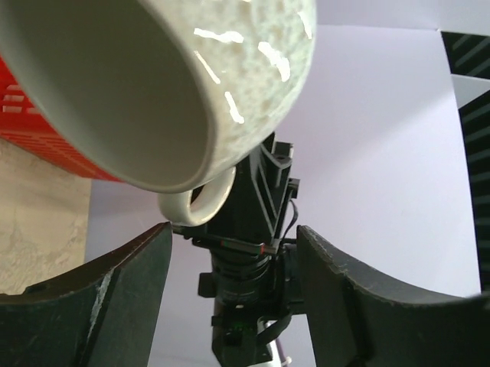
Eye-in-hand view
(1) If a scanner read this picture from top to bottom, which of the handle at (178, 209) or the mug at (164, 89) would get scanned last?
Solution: the handle
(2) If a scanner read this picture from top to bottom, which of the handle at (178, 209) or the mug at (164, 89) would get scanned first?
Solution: the mug
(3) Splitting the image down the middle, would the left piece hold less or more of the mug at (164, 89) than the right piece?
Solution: more
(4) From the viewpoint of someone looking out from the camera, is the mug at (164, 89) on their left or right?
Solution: left
